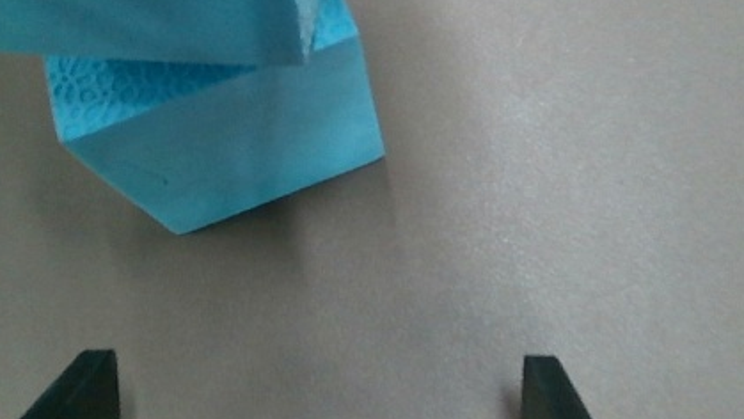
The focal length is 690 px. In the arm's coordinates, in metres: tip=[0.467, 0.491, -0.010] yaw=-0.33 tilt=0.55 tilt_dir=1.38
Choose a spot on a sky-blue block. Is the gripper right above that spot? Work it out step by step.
Sky-blue block: at (203, 142)
Spot straight below the gripper: (328, 371)
Error right in the picture ≈ -0.021 m
Error up in the picture ≈ 0.043 m
Picture right, in the arm's axes = (cos(yaw), sin(yaw)) = (cos(-0.33), sin(-0.33)) = (0.946, -0.324)
Picture up, in the arm's axes = (-sin(yaw), cos(yaw)) = (0.324, 0.946)
Move = error right × picture right + error up × picture up = -0.021 × (0.946, -0.324) + 0.043 × (0.324, 0.946) = (-0.006, 0.047) m
Goal = tip + move = (0.467, 0.491) + (-0.006, 0.047) = (0.461, 0.538) m
Distance to move = √((-0.006)² + 0.047²) = 0.047 m
Lined up (within 0.02 m)? 0.047 ≥ 0.02, so no
